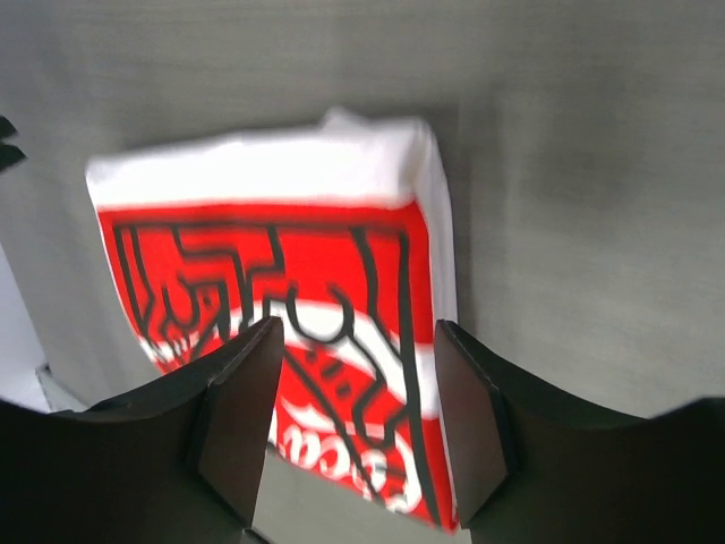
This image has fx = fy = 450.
Report the depth value at the spot at (x=342, y=74). Measure in m. Digits only.
0.207
Report the depth value at the spot at (x=615, y=118). Measure in m. Digits only.
0.155
Report the depth value at the spot at (x=605, y=90). Measure in m. Digits only.
0.154
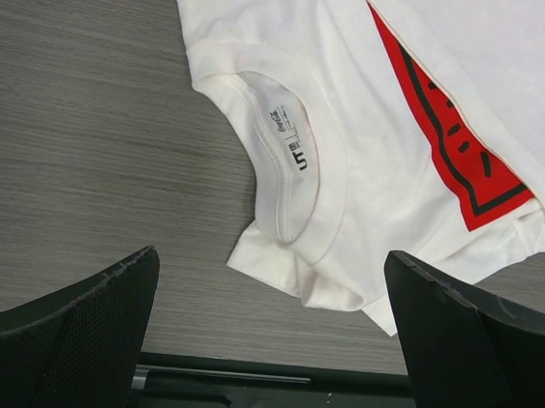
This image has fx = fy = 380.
Report the depth value at the spot at (x=87, y=200). Measure in m. Digits only.
0.284
Report the depth value at the spot at (x=208, y=228). Measure in m. Digits only.
0.298
Report the depth value at the spot at (x=501, y=208). Measure in m. Digits only.
0.310
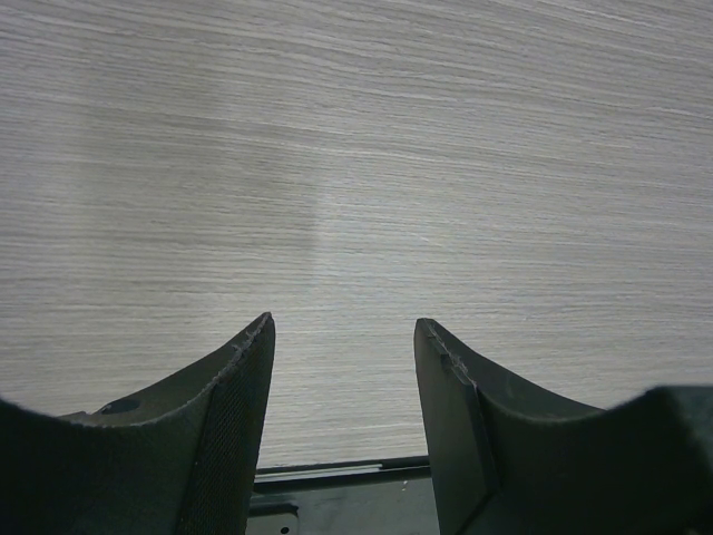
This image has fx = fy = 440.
Report the depth value at the spot at (x=594, y=292). Measure in m. Digits only.
0.345
Report the depth value at the spot at (x=410, y=260). Measure in m. Digits only.
0.296
Report the depth value at the spot at (x=645, y=268). Measure in m. Digits only.
0.353
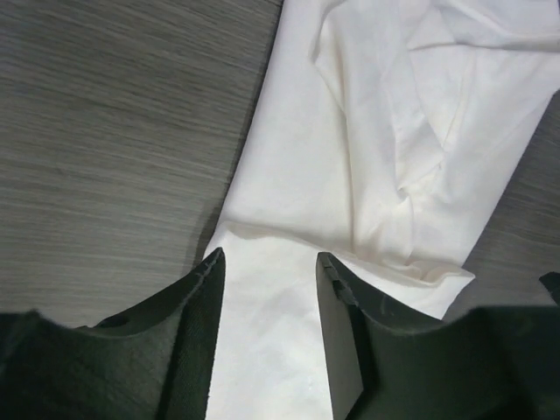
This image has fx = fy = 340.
Report the depth value at the spot at (x=133, y=136). Measure in m. Digits only.
0.203
Report the depth value at the spot at (x=394, y=191). Measure in m. Digits only.
0.260
Report the depth value at the spot at (x=387, y=238). Measure in m. Digits only.
0.285
